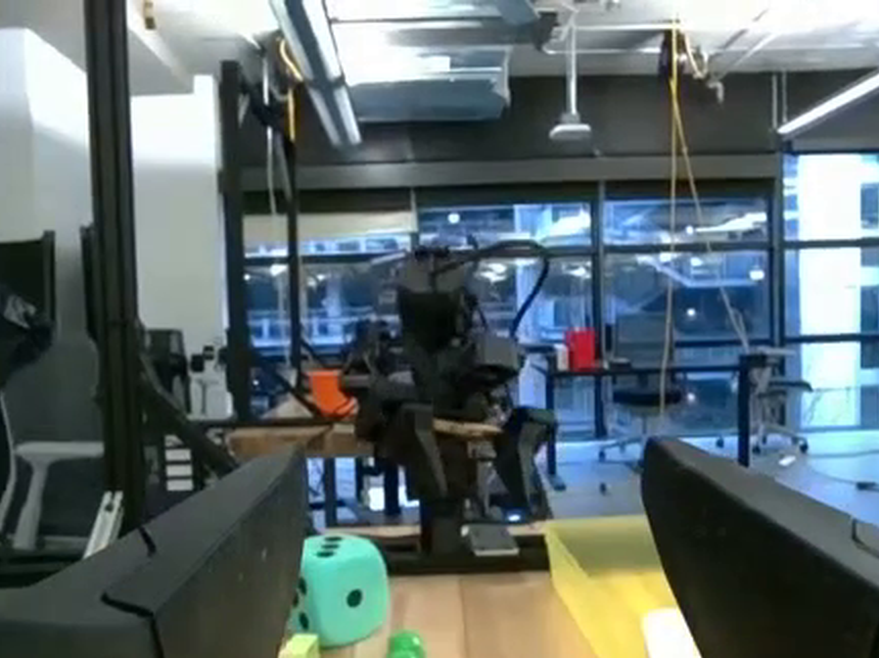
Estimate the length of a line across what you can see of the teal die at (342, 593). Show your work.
Actual size ~ 9.6 cm
Endpoints: (333, 646), (353, 535)
Apparent size = sqrt((353 - 333)**2 + (646 - 535)**2) = 113 px
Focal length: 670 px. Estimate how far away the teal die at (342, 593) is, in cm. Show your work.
Depth = focal length * actual size / apparent size = 670 * 9.6 / 113 = 56.9 cm
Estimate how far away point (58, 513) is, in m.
2.045
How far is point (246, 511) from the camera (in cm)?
7.9
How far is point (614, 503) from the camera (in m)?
3.613
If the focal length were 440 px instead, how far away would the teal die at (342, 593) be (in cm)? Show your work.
Depth = focal length * actual size / apparent size = 440 * 9.6 / 113 = 37.4 cm
